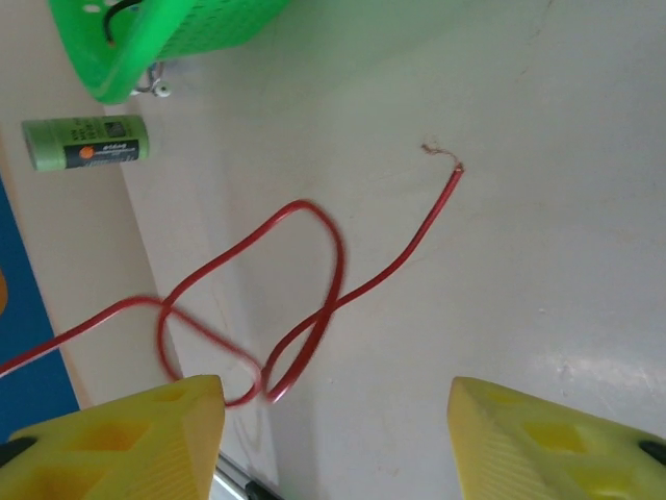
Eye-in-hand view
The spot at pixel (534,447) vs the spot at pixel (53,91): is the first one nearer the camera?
yes

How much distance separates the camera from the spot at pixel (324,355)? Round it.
Seen from the camera, the spot at pixel (324,355) lies at a depth of 30 centimetres.

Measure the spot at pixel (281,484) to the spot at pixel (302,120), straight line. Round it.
The vector from the spot at pixel (281,484) to the spot at pixel (302,120) has a length of 35 centimetres.

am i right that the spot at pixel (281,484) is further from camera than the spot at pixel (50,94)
no

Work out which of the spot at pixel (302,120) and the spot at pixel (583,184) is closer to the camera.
Of the spot at pixel (302,120) and the spot at pixel (583,184), the shallower in depth is the spot at pixel (583,184).

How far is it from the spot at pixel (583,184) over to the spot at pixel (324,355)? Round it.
Measured point to point, the spot at pixel (583,184) and the spot at pixel (324,355) are 21 centimetres apart.

